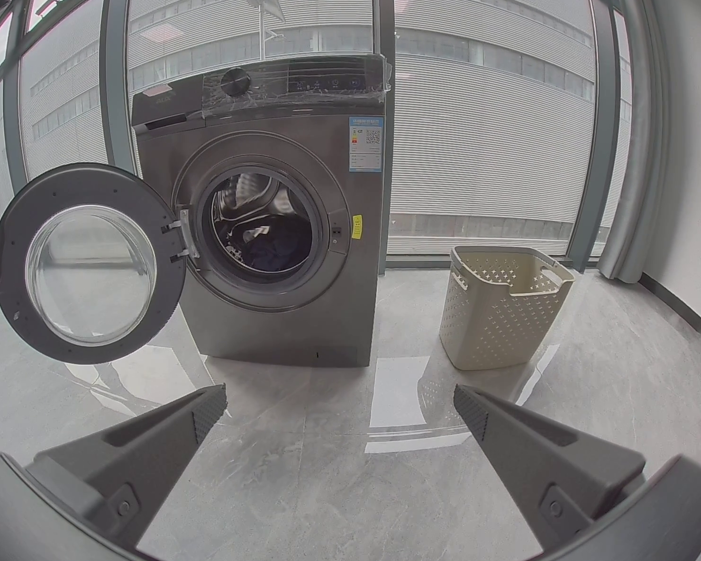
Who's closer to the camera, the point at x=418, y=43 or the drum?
The drum.
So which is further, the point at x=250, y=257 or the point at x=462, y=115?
The point at x=462, y=115.
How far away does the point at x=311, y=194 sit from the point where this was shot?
0.509 m.
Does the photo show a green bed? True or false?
False.
